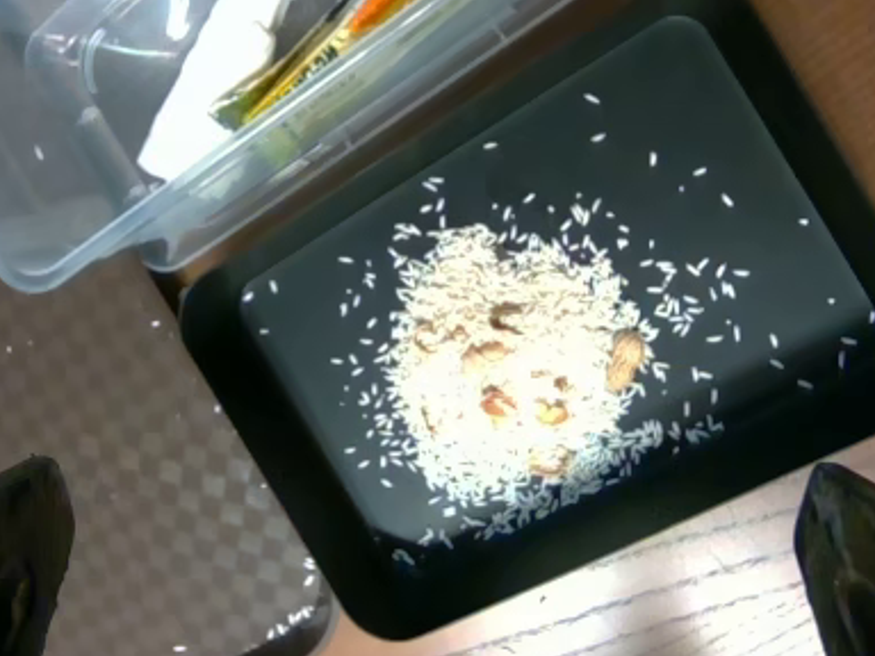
Only counting the approach direction, the black tray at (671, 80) is forward of the fingertip plane by 9.4 inches.
For the TCP to aim directly at the black tray, the required in-plane correction is 4.0 inches to the right and 0.4 inches up.
